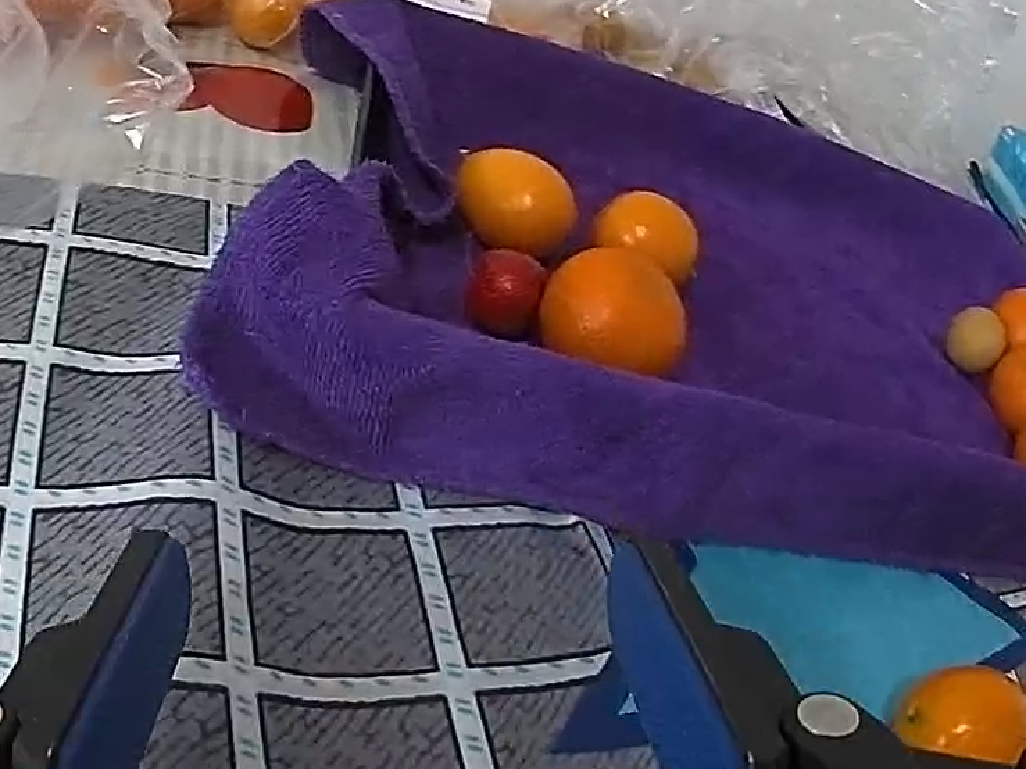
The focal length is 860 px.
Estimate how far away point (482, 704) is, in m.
0.149
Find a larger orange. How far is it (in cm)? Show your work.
Pixel: (518, 201)
Opposite edges: (456, 187), (576, 214)
Size in pixels = sqrt((576 - 456)**2 + (214 - 187)**2) = 123 px
Actual size ~ 3.7 cm
Distance from the camera = focal length * actual size / size in pixels = 860 * 3.7 / 123 = 25.9 cm
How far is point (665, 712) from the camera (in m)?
0.088
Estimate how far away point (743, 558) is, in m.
0.193
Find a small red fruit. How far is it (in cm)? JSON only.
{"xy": [501, 283], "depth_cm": 22.0}
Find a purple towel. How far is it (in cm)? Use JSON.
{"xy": [826, 465], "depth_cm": 18.4}
